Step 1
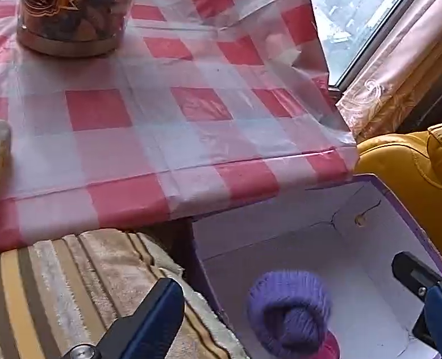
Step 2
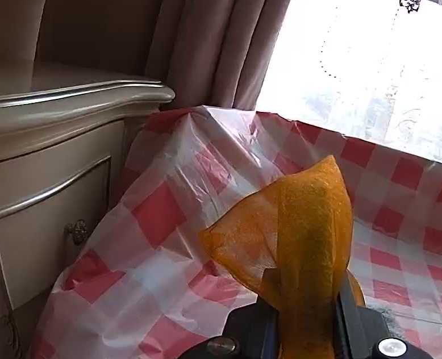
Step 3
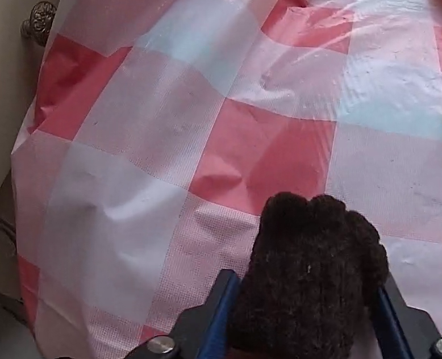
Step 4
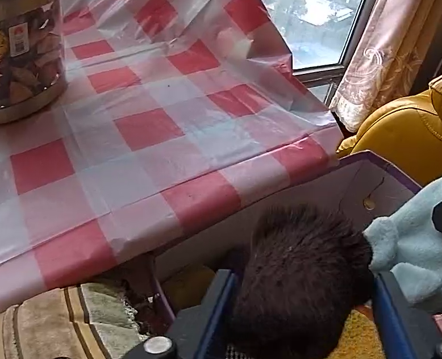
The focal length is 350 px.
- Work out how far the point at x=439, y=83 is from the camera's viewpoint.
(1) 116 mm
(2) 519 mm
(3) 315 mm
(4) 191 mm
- (2)
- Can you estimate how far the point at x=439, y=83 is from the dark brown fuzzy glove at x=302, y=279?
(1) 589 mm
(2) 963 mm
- (1)
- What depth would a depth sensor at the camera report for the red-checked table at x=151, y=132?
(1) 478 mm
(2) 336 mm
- (2)
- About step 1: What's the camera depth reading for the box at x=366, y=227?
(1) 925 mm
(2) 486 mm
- (2)
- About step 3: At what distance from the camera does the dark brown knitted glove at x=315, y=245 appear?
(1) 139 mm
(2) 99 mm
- (2)
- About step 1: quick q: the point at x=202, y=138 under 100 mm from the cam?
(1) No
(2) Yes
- (1)
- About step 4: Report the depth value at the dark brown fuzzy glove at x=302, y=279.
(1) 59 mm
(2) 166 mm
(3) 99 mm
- (3)
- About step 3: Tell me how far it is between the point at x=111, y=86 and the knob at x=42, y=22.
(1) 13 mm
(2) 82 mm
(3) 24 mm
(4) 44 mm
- (2)
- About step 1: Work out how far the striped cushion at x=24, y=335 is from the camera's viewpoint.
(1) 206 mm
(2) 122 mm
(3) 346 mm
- (2)
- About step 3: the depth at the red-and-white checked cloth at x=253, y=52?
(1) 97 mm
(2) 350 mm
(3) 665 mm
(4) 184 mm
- (4)
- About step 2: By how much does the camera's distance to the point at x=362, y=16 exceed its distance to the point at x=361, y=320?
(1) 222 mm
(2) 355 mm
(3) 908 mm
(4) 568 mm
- (4)
